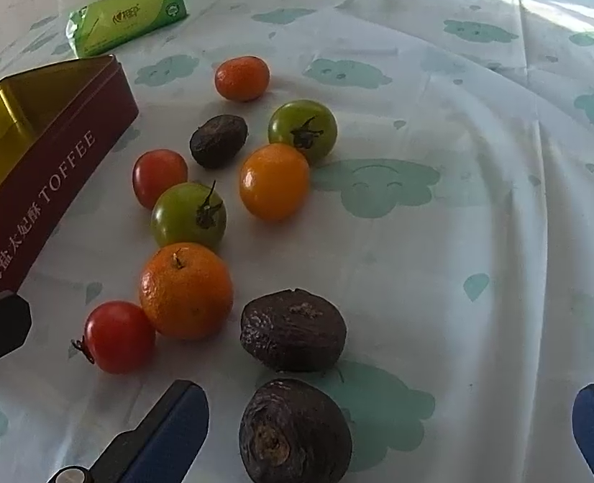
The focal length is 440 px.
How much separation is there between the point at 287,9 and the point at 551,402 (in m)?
0.419

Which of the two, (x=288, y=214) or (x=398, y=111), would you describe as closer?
(x=288, y=214)

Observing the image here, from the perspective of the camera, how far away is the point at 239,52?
0.357 m

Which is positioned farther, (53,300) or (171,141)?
(171,141)

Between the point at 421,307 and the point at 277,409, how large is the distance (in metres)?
0.078

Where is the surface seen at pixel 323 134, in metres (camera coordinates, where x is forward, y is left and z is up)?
(0.227, -0.013, 0.056)

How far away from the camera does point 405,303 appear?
0.181 m

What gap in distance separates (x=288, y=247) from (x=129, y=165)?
0.459 ft

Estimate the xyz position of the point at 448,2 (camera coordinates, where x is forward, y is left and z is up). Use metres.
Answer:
(0.382, -0.141, 0.244)

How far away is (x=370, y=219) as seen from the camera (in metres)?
0.214

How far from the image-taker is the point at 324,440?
12.7 centimetres

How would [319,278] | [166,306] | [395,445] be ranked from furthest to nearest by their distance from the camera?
1. [319,278]
2. [166,306]
3. [395,445]

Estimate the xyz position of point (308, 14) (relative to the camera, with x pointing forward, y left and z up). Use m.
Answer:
(0.393, -0.003, 0.221)

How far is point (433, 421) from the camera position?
14.7 cm

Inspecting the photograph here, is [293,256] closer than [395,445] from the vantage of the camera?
No

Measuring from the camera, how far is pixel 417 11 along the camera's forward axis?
14.67 inches

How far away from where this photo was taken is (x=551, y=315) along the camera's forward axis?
0.162m

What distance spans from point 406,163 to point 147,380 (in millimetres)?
171

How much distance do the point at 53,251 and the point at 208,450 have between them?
0.532 ft

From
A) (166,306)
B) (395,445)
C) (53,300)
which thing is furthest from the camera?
(53,300)

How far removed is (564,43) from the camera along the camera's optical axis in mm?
311

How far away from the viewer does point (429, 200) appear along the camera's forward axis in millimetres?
215

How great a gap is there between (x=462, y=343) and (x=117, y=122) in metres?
0.274
